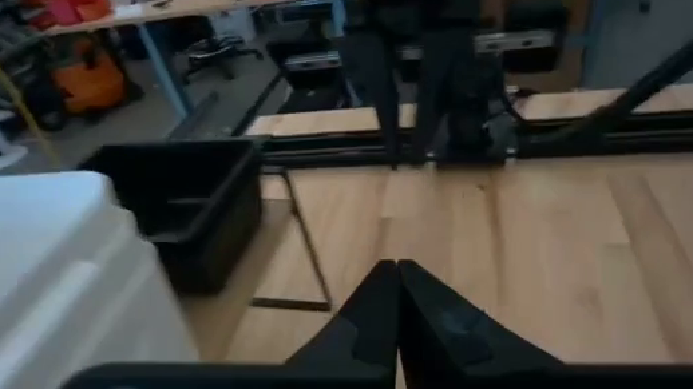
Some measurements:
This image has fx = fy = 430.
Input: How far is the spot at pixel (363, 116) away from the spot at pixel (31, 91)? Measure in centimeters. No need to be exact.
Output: 351 cm
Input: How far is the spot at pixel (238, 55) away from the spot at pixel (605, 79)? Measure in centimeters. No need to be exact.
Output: 284 cm
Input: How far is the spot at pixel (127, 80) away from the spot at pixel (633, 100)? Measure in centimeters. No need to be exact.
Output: 382 cm
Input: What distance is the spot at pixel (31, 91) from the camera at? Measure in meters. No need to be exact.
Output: 3.29 m
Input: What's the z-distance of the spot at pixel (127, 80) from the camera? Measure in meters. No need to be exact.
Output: 3.59 m
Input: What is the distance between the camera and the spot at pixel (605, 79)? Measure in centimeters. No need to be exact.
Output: 238 cm
